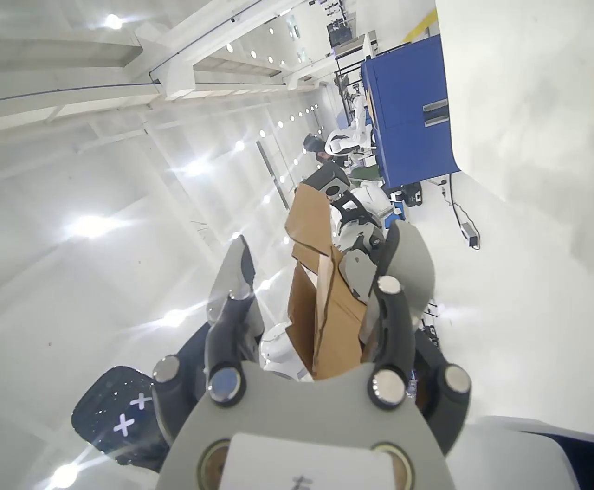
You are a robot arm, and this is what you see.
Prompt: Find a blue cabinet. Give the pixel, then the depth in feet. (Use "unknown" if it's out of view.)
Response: (408, 116), 3.4 feet

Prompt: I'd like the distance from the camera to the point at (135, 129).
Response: 12.2 feet

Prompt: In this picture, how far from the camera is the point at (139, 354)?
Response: 10.3 feet

